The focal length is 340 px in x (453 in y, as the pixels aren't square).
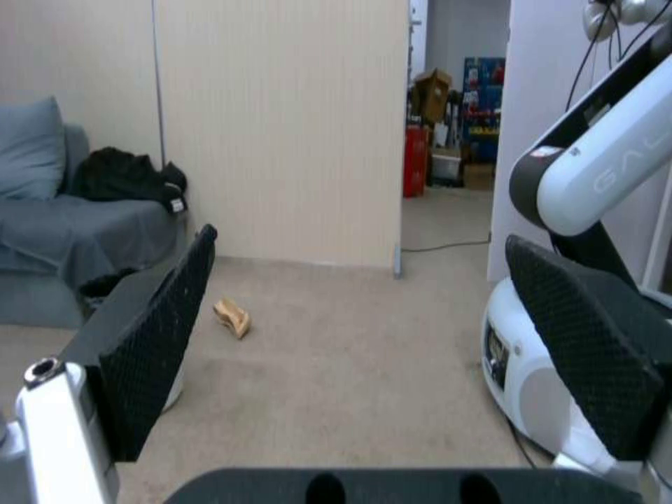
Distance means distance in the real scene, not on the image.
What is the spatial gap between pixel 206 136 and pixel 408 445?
5.111ft

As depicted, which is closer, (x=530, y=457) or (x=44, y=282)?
(x=530, y=457)

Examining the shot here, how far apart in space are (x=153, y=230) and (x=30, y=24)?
1.19 meters

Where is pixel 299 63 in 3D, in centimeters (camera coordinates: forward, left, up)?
(169.7, 19.0, 70.6)

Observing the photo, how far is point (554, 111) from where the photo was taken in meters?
1.48

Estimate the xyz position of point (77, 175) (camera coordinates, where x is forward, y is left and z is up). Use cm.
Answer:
(174.7, 134.5, 30.1)

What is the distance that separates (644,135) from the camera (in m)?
0.62

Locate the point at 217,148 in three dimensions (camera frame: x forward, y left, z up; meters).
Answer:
(1.824, 0.645, 0.417)

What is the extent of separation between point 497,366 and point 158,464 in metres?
0.83

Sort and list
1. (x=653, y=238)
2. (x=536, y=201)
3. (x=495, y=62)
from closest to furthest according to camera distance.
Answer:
(x=536, y=201)
(x=653, y=238)
(x=495, y=62)

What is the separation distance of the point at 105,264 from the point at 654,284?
89.88 inches

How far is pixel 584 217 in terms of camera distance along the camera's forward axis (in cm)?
68.9

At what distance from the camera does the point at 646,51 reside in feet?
2.43

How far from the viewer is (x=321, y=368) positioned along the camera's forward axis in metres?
1.07

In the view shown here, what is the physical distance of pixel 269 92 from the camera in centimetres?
174.1

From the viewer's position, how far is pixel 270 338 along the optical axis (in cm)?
120.8

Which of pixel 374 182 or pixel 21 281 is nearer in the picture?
pixel 21 281

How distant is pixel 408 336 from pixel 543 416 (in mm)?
534

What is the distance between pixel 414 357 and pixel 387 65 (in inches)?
42.29

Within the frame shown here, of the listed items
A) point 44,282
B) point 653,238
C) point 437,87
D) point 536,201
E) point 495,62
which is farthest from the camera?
point 495,62

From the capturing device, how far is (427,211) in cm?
305.7

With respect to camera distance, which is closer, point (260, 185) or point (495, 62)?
point (260, 185)

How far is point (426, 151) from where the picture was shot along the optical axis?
396.0 centimetres
